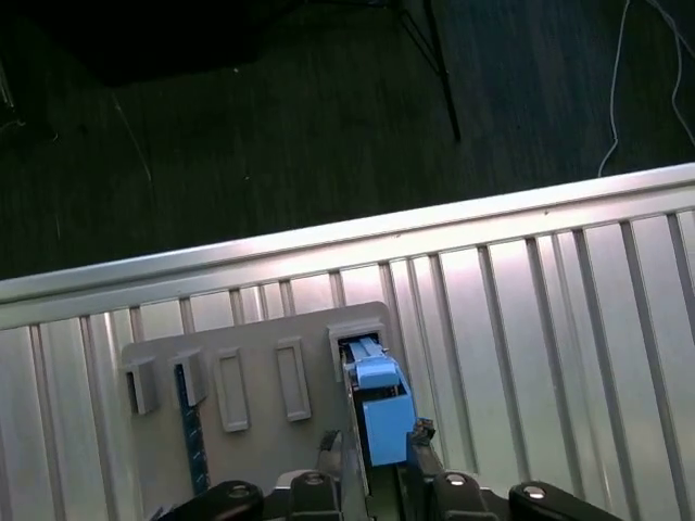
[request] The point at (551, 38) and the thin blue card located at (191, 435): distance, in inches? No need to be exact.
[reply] 54 inches
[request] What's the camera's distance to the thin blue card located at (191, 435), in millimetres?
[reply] 301 millimetres
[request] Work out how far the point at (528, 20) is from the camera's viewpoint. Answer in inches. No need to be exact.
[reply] 48 inches
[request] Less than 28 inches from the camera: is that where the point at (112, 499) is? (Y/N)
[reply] Y
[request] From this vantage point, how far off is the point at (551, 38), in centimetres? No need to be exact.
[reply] 121 centimetres
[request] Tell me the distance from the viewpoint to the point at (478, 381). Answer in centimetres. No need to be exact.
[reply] 33 centimetres
